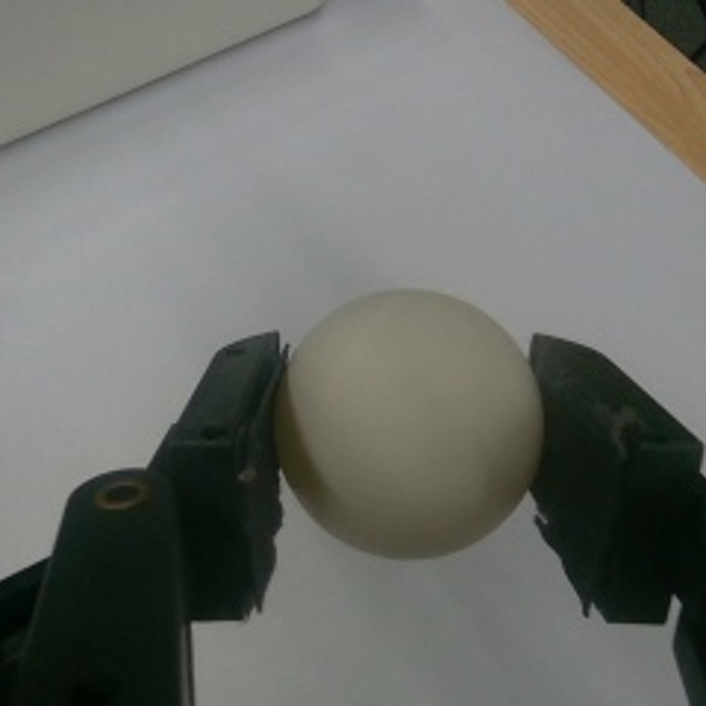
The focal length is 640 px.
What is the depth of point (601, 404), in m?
0.081
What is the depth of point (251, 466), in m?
0.080
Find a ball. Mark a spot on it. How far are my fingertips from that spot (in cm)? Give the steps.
Where the fingertips would meet: pixel (390, 389), depth: about 11.2 cm
Ball: pixel (407, 395), depth: about 8.6 cm
Ahead = object depth - fingertip depth = 8.6 - 11.2 = -2.6 cm
Right of the fingertips: about 0.0 cm
Down from the fingertips: about -0.1 cm
Straight-line distance = sqrt(ahead^2 + right^2 + down^2) = sqrt((-2.6)^2 + 0.0^2 + (-0.1)^2) = 2.6 cm
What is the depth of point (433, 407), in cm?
8.6
